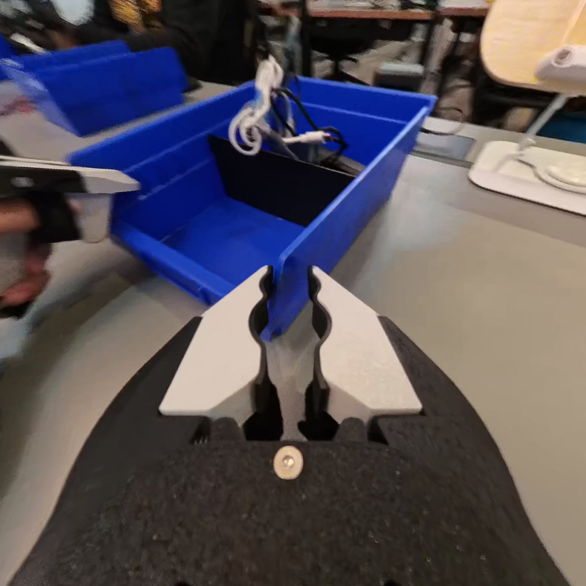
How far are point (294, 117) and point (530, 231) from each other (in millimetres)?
324

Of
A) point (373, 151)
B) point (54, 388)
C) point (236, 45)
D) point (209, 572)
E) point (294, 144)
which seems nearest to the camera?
point (209, 572)

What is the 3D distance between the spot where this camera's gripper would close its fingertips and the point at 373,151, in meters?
0.25

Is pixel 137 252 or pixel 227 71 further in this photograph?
pixel 227 71

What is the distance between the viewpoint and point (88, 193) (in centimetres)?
19.5

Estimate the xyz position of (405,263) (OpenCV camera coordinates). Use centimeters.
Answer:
(11.7, -3.1, 25.6)

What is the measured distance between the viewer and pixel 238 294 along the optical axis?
0.350ft

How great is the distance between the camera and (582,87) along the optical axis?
223 mm

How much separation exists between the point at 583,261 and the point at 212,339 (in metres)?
0.36

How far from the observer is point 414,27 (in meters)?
1.61

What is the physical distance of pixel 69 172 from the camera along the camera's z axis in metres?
0.17

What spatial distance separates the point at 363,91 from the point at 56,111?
1.953 ft

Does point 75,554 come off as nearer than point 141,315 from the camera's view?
Yes

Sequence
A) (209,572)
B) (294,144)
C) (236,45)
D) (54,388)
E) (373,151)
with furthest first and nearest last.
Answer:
(236,45)
(373,151)
(294,144)
(54,388)
(209,572)

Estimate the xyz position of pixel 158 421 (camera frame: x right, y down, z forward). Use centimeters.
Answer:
(-3.3, 3.2, 6.1)

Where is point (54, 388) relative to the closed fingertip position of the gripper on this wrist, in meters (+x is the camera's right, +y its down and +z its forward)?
(-0.181, 0.088, 0.035)

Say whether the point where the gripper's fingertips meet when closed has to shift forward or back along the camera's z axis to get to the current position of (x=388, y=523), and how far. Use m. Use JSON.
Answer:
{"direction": "back", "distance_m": 0.110}

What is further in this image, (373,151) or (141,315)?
(373,151)

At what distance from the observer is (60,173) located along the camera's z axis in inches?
6.69

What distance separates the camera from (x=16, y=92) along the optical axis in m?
0.73

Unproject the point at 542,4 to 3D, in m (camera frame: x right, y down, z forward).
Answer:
(0.228, -0.264, 0.225)

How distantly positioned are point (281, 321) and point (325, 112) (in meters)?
0.29

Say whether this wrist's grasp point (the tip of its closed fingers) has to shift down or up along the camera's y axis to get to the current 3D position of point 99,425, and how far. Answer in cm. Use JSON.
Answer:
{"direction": "down", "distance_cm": 4.7}

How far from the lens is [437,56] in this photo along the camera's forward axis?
80.38 inches

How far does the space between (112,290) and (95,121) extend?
501 mm

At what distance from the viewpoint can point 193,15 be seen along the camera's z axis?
0.69 metres

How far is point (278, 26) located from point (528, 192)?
343.4cm
